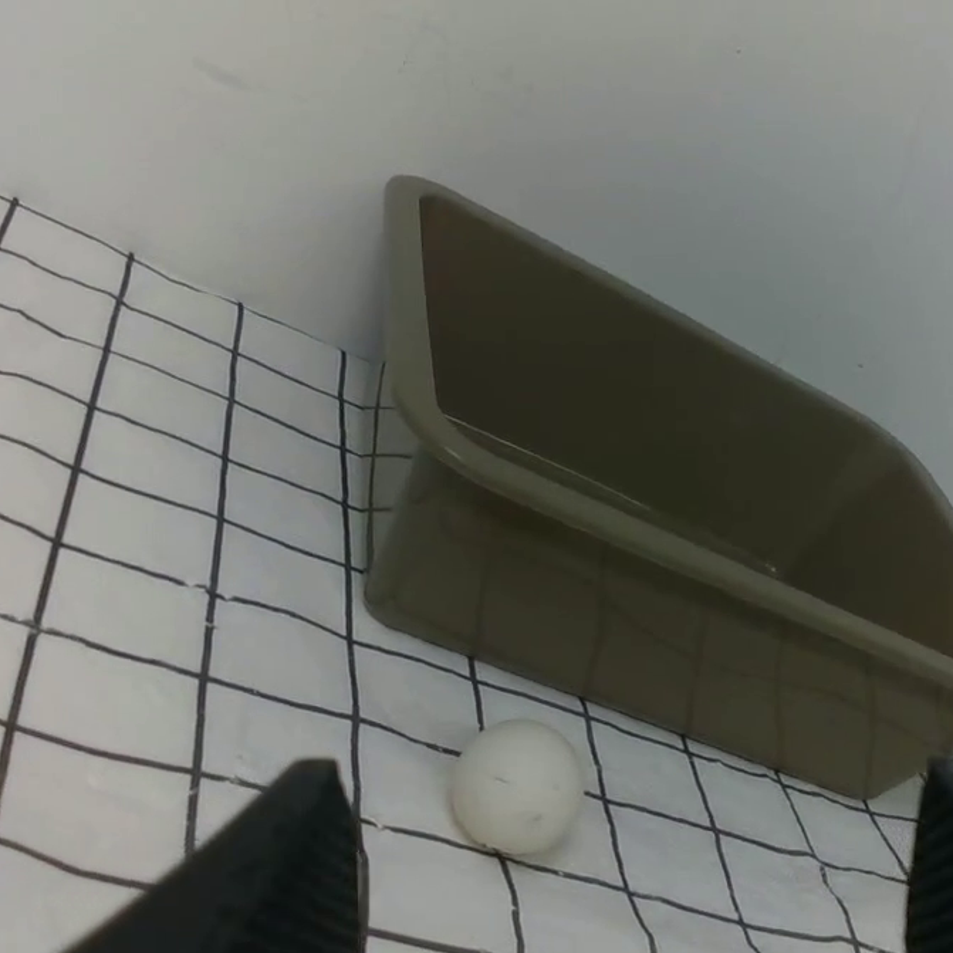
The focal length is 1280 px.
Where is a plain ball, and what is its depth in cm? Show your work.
Position in the image: (516, 779)
Endpoints: (516, 720), (516, 854)
Apparent size = 854 - 720 = 134 px
Real size: about 4.0 cm
Distance = focal length * real size / apparent size = 1280 * 4.0 / 134 = 38.2 cm
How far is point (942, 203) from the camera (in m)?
0.60
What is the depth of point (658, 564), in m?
0.43
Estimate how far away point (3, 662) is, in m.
0.34
